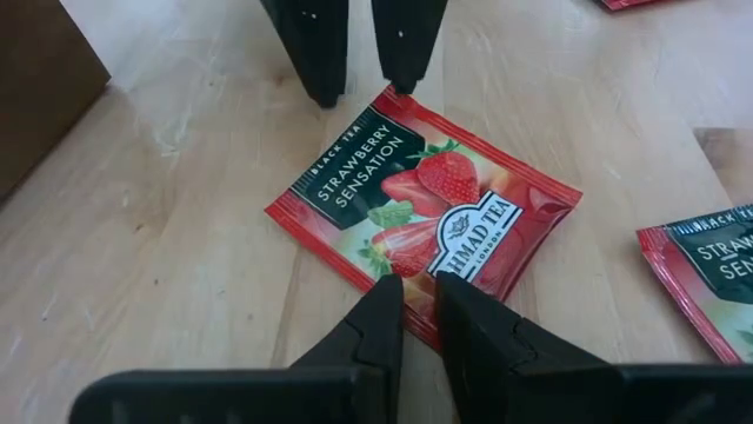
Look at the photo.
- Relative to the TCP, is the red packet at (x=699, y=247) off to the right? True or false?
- True.
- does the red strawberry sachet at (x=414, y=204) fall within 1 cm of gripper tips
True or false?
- False.
